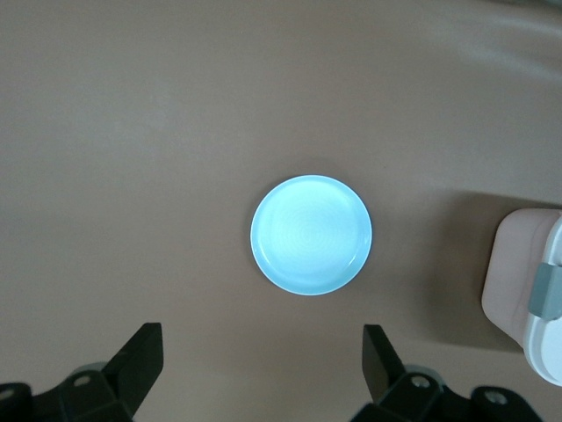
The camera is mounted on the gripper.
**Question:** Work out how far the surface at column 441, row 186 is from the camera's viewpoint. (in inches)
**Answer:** 21.3 inches.

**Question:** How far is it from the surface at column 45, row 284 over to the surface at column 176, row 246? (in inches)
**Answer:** 8.4 inches.

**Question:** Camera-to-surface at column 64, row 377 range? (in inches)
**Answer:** 21.6 inches.

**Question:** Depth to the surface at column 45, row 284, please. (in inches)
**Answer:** 20.8 inches.

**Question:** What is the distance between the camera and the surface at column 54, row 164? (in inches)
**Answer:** 20.0 inches.

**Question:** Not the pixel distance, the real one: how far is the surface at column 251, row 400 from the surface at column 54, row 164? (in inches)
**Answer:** 19.2 inches.

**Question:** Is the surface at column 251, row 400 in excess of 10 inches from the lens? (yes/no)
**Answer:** Yes.

